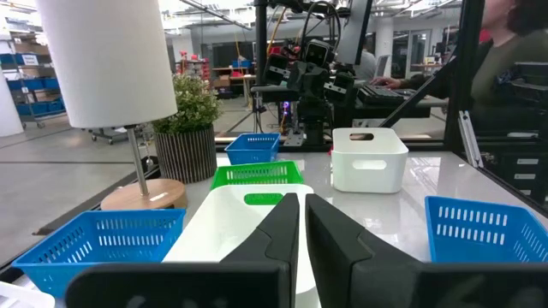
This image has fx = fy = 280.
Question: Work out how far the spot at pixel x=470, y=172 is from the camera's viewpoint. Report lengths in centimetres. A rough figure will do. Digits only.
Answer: 62

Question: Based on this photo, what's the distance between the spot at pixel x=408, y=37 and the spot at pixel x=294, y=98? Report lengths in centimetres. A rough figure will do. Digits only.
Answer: 342

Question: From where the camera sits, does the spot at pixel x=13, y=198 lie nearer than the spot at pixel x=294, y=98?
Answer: No.

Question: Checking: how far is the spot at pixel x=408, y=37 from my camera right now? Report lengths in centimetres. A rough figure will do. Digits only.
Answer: 345

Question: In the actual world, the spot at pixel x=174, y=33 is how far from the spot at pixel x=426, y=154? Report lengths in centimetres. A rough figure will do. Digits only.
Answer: 408

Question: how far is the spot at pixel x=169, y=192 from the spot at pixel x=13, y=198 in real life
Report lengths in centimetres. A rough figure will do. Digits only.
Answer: 250

